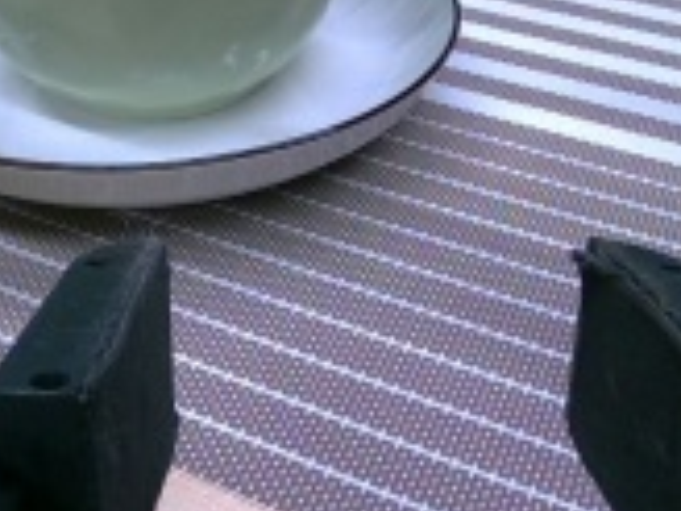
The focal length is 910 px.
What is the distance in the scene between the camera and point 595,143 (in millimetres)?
268

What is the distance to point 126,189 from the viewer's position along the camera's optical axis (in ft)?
0.671

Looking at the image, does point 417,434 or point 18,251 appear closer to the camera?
point 417,434

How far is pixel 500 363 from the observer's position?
0.201m

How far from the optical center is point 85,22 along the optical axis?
208mm

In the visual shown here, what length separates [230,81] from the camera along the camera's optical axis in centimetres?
23.6

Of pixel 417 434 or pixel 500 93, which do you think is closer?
pixel 417 434

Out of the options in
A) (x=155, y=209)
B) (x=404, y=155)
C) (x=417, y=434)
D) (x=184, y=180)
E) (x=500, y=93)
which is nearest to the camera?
(x=417, y=434)

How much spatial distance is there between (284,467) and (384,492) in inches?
0.79

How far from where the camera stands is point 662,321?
8.6cm

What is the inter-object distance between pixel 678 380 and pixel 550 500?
0.099m

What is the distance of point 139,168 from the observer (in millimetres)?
199

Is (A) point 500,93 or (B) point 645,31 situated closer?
(A) point 500,93

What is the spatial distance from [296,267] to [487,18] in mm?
150

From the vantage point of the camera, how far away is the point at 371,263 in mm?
224

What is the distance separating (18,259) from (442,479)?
4.55 inches

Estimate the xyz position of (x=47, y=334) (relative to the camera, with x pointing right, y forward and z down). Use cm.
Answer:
(-2.6, 7.8, 0.7)

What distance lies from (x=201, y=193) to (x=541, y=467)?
97mm

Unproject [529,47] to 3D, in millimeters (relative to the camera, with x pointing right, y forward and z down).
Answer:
(64, 311, -70)

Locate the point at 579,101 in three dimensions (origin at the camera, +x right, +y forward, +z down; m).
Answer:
(0.074, 0.285, -0.048)

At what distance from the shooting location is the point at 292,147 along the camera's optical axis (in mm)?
209

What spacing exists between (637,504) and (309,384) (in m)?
0.110

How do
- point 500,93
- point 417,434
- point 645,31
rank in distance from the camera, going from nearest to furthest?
point 417,434 → point 500,93 → point 645,31
